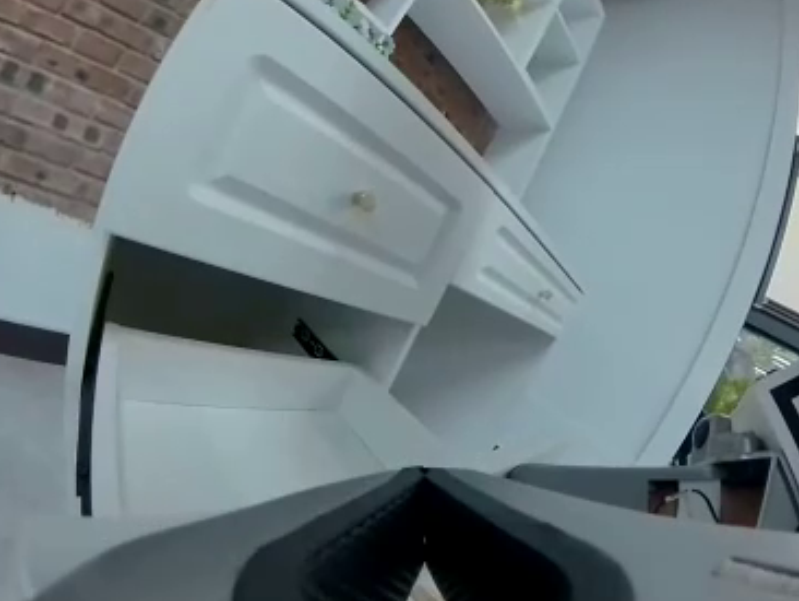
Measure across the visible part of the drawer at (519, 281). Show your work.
Physical size ≈ 14.0 cm
Opposite edges: (504, 311), (538, 245)
Size in pixels = √((538 − 504)² + (311 − 245)²) = 74 px
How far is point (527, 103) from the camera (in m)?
0.999
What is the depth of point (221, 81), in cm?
19.3
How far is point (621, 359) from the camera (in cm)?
104.8
